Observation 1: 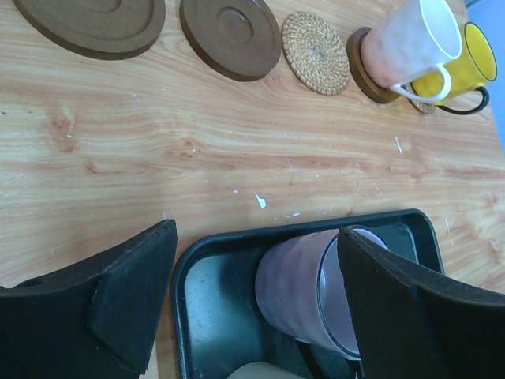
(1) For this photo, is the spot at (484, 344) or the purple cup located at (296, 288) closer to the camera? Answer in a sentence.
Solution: Comparing how far the spot at (484, 344) and the purple cup located at (296, 288) are from the camera, the nearer is the spot at (484, 344).
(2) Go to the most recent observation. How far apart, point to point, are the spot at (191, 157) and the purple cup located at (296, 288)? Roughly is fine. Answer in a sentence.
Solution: The vector from the spot at (191, 157) to the purple cup located at (296, 288) has a length of 14 cm.
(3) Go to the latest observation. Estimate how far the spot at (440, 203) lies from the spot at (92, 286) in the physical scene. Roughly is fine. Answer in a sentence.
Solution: A string stretched from the spot at (92, 286) to the spot at (440, 203) would measure 50 cm.
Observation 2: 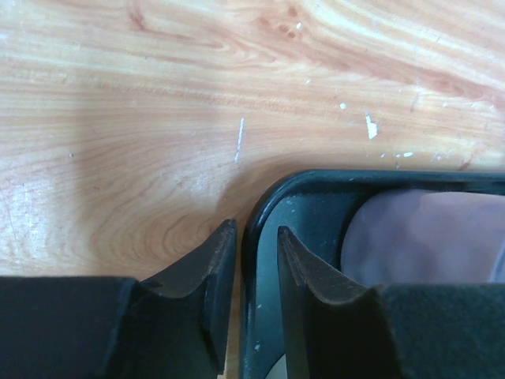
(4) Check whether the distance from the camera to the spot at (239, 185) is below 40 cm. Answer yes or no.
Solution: Yes
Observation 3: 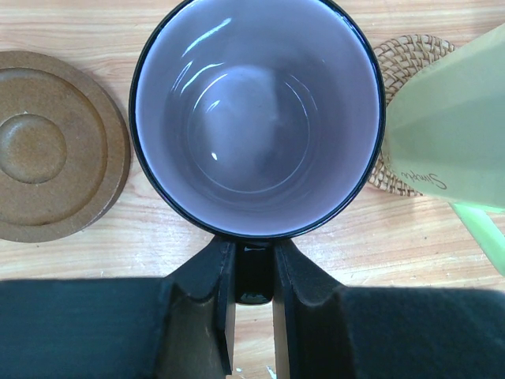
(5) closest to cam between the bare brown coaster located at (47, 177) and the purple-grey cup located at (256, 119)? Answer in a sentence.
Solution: Depth-wise, of the bare brown coaster located at (47, 177) and the purple-grey cup located at (256, 119), the nearer is the purple-grey cup.
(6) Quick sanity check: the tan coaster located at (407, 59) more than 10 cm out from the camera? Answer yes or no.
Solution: Yes
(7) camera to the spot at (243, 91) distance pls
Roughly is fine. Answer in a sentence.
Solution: From where the picture was taken, the spot at (243, 91) is about 14 cm away.
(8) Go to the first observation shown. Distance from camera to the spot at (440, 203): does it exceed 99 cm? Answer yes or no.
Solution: No
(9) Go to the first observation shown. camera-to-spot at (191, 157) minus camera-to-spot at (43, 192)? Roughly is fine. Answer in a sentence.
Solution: With the spot at (43, 192) set to zero depth, the spot at (191, 157) sits at 6 cm.
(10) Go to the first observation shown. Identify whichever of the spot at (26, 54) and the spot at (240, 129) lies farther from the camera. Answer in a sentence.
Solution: Between the spot at (26, 54) and the spot at (240, 129), the one lying at greater depth is the spot at (240, 129).
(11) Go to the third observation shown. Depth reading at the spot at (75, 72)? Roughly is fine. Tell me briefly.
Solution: The depth of the spot at (75, 72) is 18 cm.
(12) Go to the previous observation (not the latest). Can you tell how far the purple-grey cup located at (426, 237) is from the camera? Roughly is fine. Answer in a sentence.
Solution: Measured from the camera, the purple-grey cup located at (426, 237) is 14 cm away.
